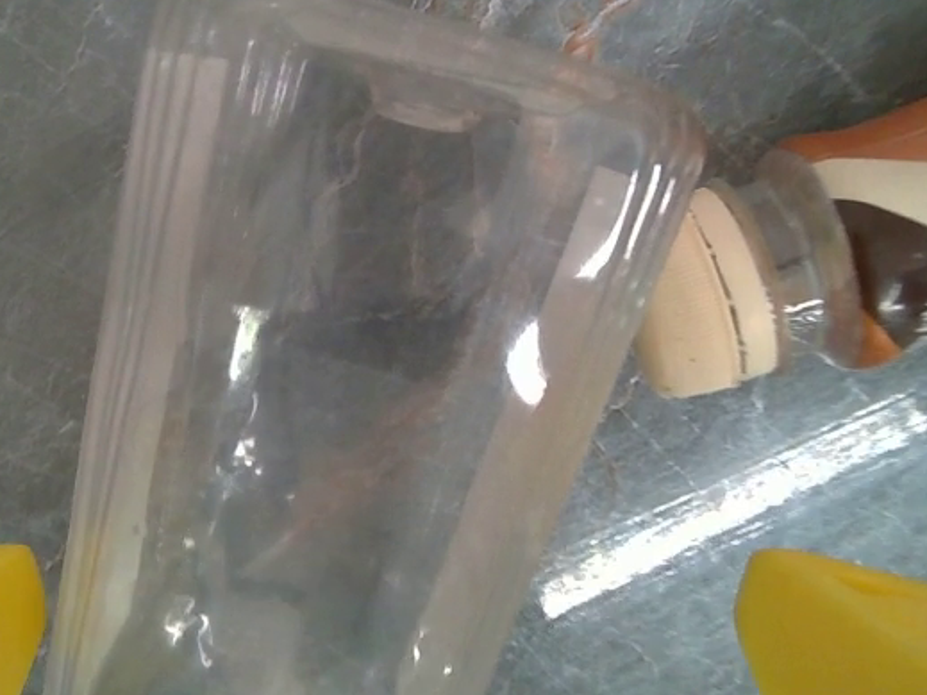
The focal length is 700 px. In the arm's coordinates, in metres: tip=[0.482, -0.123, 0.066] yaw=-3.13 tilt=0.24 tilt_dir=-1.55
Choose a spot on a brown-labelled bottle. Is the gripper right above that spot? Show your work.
Brown-labelled bottle: pixel (826, 258)
Going straight down, the gripper lands at: (390, 440)
Offset right in the image ≈ 0.060 m
Offset up in the image ≈ 0.040 m
Image right, in the arm's axes = (cos(yaw), sin(yaw)) = (cos(-3.13), sin(-3.13)) = (-1.000, -0.012)
Image up, in the arm's axes = (-sin(yaw), cos(yaw)) = (0.012, -1.000)
Move = offset right × image right + offset up × image up = 0.060 × (-1.000, -0.012) + 0.040 × (0.012, -1.000) = (-0.060, -0.041) m
New position = tip + move = (0.482, -0.123) + (-0.060, -0.041) = (0.422, -0.164) m
Distance to move = √((-0.060)² + (-0.041)²) = 0.073 m
Lined up (within 0.02 m)? 0.073 ≥ 0.02, so no
